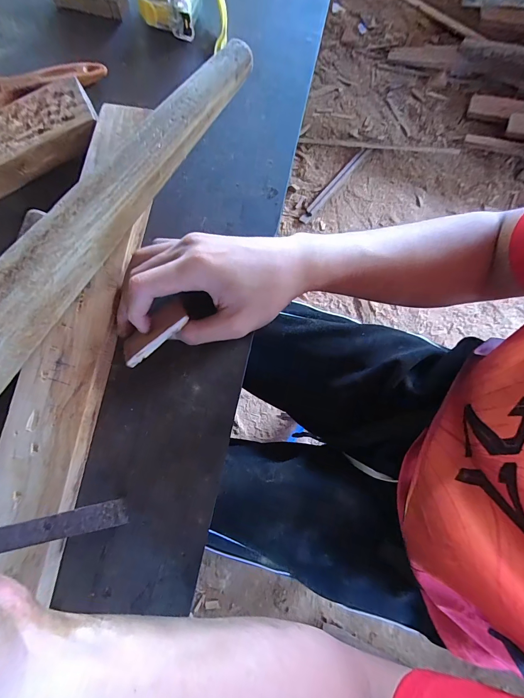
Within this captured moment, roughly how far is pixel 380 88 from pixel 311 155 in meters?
0.406

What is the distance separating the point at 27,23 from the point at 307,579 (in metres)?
0.686

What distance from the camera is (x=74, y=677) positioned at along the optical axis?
0.090 meters

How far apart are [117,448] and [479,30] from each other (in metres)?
1.886

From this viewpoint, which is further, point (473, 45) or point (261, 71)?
point (473, 45)

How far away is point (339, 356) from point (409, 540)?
0.739ft

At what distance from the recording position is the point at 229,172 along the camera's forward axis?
33.5 centimetres

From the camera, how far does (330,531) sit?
1.189 feet

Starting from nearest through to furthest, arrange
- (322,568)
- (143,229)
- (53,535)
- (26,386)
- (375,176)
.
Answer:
(53,535), (26,386), (143,229), (322,568), (375,176)

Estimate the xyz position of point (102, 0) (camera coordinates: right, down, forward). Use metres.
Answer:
(-0.166, -0.352, 0.366)

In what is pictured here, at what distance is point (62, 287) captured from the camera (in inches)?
9.24

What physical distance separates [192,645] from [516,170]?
165.1 centimetres

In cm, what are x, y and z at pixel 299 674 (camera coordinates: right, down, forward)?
(2.1, 18.9, 16.6)

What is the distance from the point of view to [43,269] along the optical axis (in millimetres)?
220

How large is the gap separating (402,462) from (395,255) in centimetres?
25.0

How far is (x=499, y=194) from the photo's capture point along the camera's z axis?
127.9 centimetres

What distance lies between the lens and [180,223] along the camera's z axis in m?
0.315

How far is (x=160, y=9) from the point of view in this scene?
1.177 feet

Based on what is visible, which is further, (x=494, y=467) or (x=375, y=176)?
(x=375, y=176)

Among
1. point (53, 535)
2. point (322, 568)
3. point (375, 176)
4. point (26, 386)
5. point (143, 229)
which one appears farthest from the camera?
point (375, 176)

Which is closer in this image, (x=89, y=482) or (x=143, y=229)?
(x=89, y=482)

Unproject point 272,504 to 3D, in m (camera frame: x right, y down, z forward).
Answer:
(0.012, 0.194, 0.376)

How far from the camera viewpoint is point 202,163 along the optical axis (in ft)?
1.093
